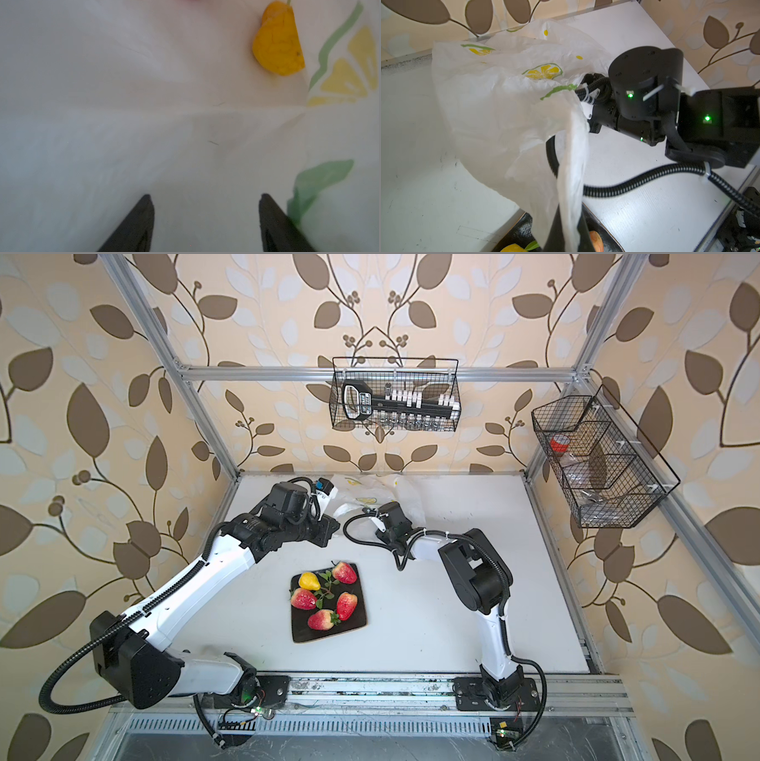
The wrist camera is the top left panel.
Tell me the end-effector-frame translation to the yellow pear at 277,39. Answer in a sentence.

Travel 7.2 centimetres right, 5.6 centimetres up and 12.4 centimetres forward.

